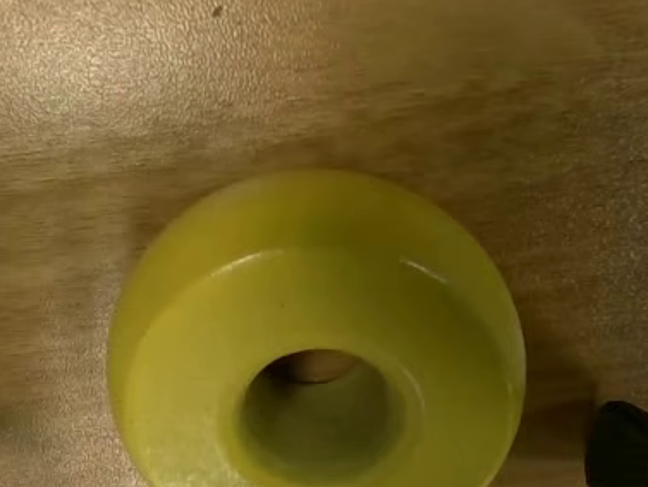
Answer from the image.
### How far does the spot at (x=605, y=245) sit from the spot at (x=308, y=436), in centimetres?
4.5 centimetres

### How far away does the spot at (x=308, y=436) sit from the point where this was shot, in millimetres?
82 millimetres

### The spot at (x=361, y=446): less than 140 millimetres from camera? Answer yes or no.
Yes

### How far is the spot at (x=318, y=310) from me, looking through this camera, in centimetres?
6.8 centimetres

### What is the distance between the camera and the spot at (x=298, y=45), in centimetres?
7.6 centimetres

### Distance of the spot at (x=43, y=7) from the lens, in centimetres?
7.3 centimetres

